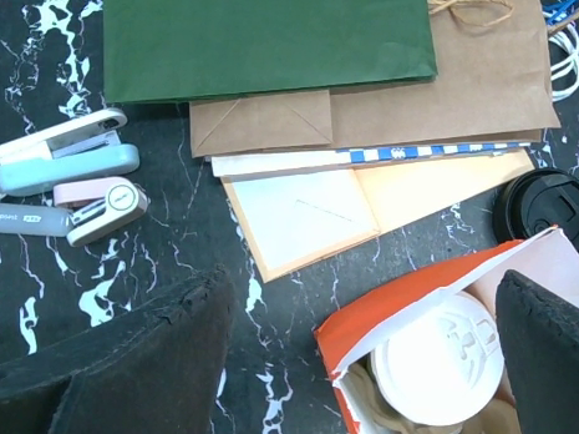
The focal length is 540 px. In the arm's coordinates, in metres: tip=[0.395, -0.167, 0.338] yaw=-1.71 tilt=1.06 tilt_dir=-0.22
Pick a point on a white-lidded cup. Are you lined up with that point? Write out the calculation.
White-lidded cup: pixel (437, 364)
Going straight down, the gripper lands at: (310, 301)
Gap right in the image ~ 0.076 m
Gap up in the image ~ -0.042 m
Image right, in the arm's axes = (cos(yaw), sin(yaw)) = (cos(-1.71), sin(-1.71)) = (-0.139, -0.990)
Image up, in the arm's axes = (-sin(yaw), cos(yaw)) = (0.990, -0.139)
Move = gap right * image right + gap up * image up = 0.076 * (-0.139, -0.990) + (-0.042) * (0.990, -0.139) = (-0.052, -0.069) m
New position = tip + move = (0.395, -0.167) + (-0.052, -0.069) = (0.343, -0.236) m
Length of the move = sqrt((-0.052)**2 + (-0.069)**2) = 0.086 m
Lined up (within 0.02 m)? 0.086 >= 0.02, so no
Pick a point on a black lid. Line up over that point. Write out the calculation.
Black lid: pixel (544, 200)
Going straight down, the gripper lands at: (310, 301)
Gap right in the image ~ 0.197 m
Gap up in the image ~ 0.086 m
Image right, in the arm's axes = (cos(yaw), sin(yaw)) = (cos(-1.71), sin(-1.71)) = (-0.139, -0.990)
Image up, in the arm's axes = (-sin(yaw), cos(yaw)) = (0.990, -0.139)
Move = gap right * image right + gap up * image up = 0.197 * (-0.139, -0.990) + 0.086 * (0.990, -0.139) = (0.058, -0.207) m
New position = tip + move = (0.395, -0.167) + (0.058, -0.207) = (0.453, -0.374) m
Length of the move = sqrt(0.058**2 + (-0.207)**2) = 0.215 m
Already lined up (within 0.02 m)? 0.215 >= 0.02, so no
